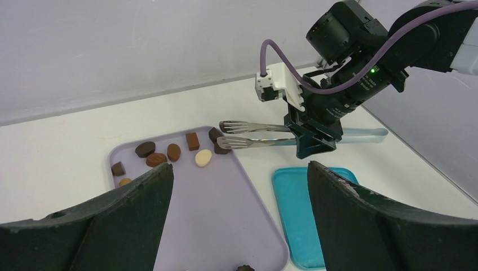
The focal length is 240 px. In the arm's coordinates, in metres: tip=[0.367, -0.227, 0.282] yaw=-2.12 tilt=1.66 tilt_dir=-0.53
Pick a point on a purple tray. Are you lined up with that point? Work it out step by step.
Purple tray: at (221, 234)
Where the gripper would land if it went straight down: below the picture
Offset right in the picture ≈ 0.017 m
Offset up in the picture ≈ 0.068 m
Picture right, in the arm's axes = (cos(yaw), sin(yaw)) = (cos(-2.12), sin(-2.12)) = (-0.522, -0.853)
Picture up, in the arm's axes = (-sin(yaw), cos(yaw)) = (0.853, -0.522)
Move = offset right * picture right + offset up * picture up = 0.017 * (-0.522, -0.853) + 0.068 * (0.853, -0.522) = (0.049, -0.050) m
New position = tip + move = (0.367, -0.227) + (0.049, -0.050) = (0.416, -0.277) m
Distance to move = sqrt(0.049^2 + (-0.050)^2) = 0.070 m
Lined up (within 0.02 m)? 0.070 >= 0.02, so no
